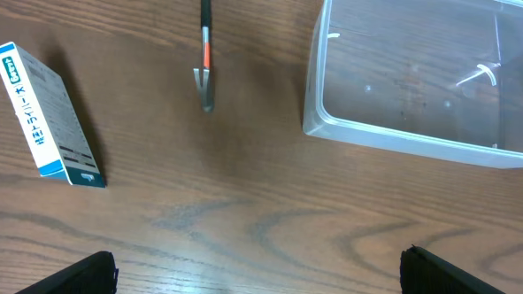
the box at (61, 153) distance (gripper tips) = 250 millimeters
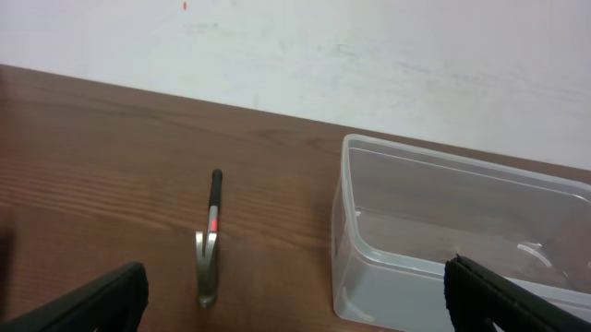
the box at (429, 206) distance (gripper tips) = 338 millimeters
